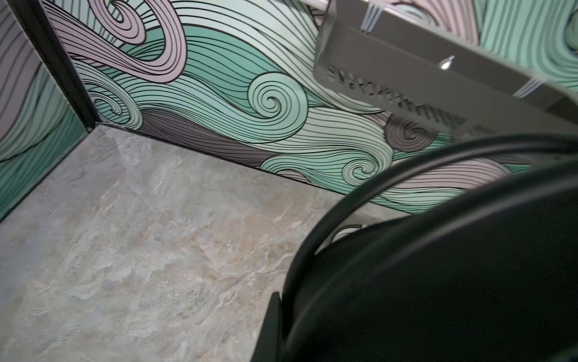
(1) camera to the wall rack @ (406, 78) longer than camera to pixel (288, 51)?
A: No
B: Yes
Solution: A
(2) Depth check: which is nearer the camera, pixel (191, 174) or pixel (172, 310)?
A: pixel (191, 174)
B: pixel (172, 310)
Solution: B
(3) Please identify which of pixel (234, 342) and pixel (316, 125) is nearest the camera.
A: pixel (316, 125)
B: pixel (234, 342)
Solution: B
(4) If I'm looking through this camera, how far away is pixel (104, 72)?
A: 10.6 centimeters
B: 44.4 centimeters
C: 5.2 centimeters
D: 21.7 centimeters
Solution: B
(5) i need the depth for pixel (188, 346)
A: 97.9 centimeters
B: 34.0 centimeters
C: 57.7 centimeters
Solution: B
